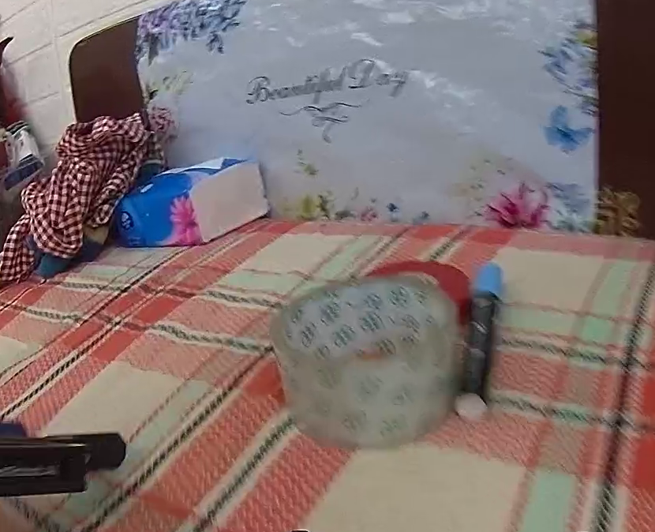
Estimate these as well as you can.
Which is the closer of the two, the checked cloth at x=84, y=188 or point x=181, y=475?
Point x=181, y=475 is closest.
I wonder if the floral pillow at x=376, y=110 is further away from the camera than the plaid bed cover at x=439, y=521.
Yes.
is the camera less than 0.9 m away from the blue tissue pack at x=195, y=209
Yes.
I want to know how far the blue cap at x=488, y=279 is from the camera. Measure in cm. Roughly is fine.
Roughly 36 cm.
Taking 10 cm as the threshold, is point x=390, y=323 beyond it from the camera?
Yes.
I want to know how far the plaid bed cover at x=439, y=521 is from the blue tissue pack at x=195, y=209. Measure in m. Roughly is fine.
About 0.40 m, straight-line.
